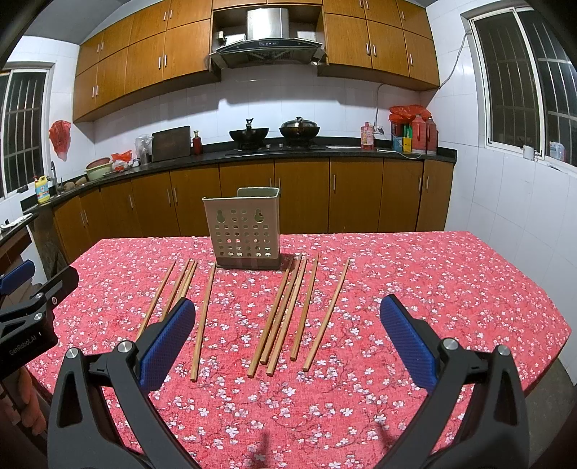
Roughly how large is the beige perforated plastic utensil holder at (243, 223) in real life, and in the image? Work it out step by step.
Real span: about 15.2 cm
Opposite edges: (240, 188), (242, 268)
Apparent span = sqrt((242 - 240)^2 + (268 - 188)^2) = 80 px
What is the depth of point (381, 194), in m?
1.528
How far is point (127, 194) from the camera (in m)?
1.386
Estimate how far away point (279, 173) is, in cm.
143.2
